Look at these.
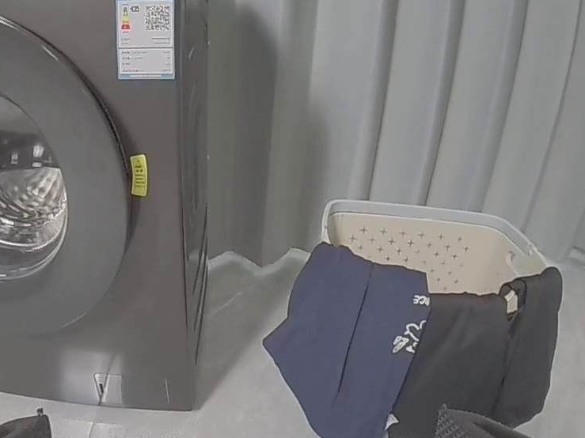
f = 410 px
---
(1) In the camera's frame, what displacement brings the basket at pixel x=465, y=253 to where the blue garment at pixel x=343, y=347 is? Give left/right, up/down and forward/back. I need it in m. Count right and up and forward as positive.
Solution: -0.316, -0.108, -0.212
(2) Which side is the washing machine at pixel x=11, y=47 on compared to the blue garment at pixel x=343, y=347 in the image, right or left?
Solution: left
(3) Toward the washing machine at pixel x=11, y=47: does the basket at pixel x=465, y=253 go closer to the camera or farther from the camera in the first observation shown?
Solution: closer
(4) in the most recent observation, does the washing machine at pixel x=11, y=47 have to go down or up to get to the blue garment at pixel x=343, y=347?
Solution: down
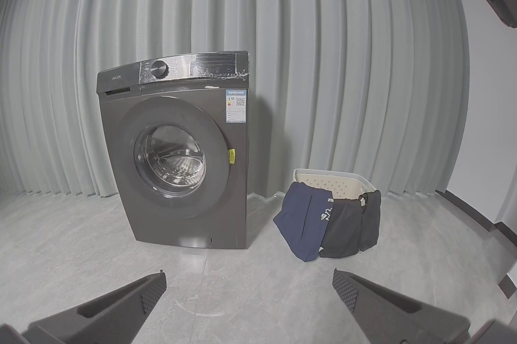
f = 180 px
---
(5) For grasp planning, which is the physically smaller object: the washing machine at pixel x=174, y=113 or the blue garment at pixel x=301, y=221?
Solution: blue garment
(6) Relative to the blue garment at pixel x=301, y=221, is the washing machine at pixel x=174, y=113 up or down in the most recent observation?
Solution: up
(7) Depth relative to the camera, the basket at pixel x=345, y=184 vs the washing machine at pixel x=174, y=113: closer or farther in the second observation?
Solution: farther
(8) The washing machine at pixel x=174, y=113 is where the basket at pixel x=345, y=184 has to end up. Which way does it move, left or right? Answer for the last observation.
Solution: left
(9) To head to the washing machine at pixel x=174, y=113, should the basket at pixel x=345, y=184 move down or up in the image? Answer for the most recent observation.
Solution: up
